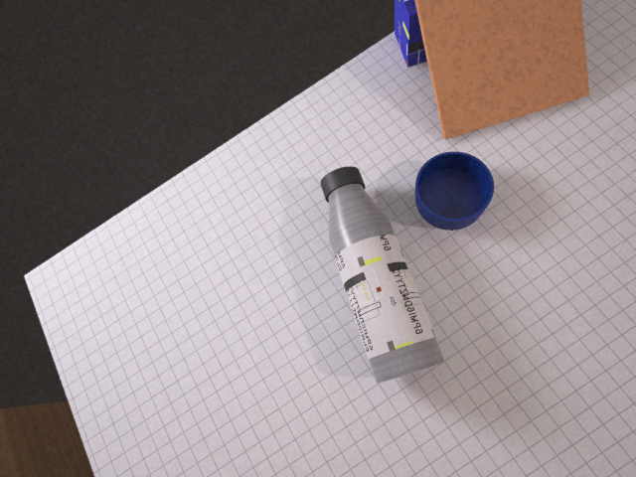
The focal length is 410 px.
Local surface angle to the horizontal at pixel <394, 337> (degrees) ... 7
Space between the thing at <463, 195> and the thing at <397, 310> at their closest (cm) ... 2.4
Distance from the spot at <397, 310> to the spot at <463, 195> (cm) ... 10.9
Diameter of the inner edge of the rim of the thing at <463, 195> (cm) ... 4.8
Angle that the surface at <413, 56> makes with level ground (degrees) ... 90
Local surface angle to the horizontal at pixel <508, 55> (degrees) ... 37
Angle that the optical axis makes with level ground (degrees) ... 70
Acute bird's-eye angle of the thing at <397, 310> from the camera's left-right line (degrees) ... 73
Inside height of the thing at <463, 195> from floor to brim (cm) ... 2.0
